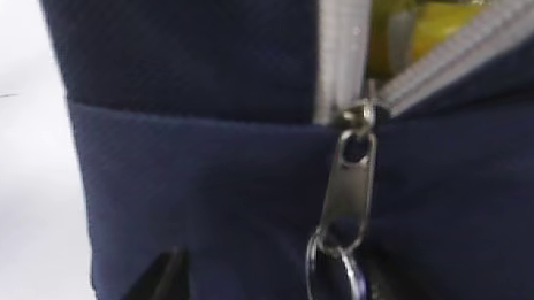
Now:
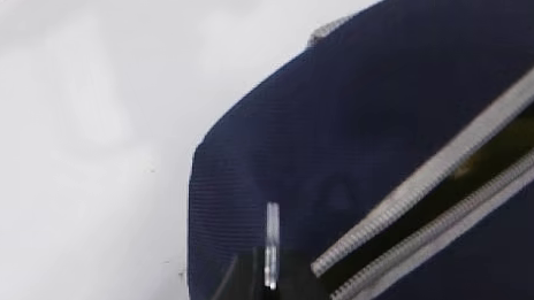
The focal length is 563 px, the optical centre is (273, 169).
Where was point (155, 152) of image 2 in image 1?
out of view
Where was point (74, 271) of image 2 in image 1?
out of view
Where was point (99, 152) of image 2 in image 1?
out of view
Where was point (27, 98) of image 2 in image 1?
out of view
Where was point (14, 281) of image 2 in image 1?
out of view
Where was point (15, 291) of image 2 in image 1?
out of view
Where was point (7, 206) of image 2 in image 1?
out of view
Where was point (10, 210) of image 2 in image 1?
out of view
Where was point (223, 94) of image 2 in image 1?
out of view
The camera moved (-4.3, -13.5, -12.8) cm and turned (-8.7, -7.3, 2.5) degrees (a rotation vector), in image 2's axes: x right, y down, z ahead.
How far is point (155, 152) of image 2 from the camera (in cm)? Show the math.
In image 1: out of view, so can't triangulate
Estimated depth ≈ 46.7 cm
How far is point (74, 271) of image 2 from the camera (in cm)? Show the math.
In image 1: out of view, so can't triangulate
Estimated depth ≈ 41.9 cm
